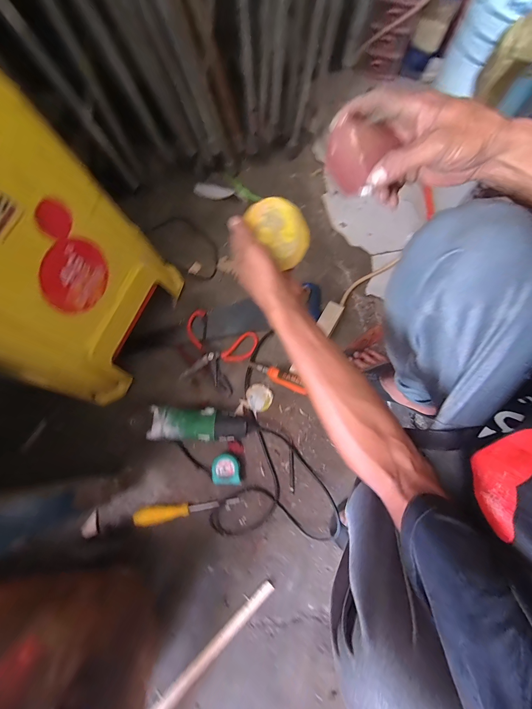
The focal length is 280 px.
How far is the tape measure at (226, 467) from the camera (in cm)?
59.0
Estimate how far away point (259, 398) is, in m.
0.643
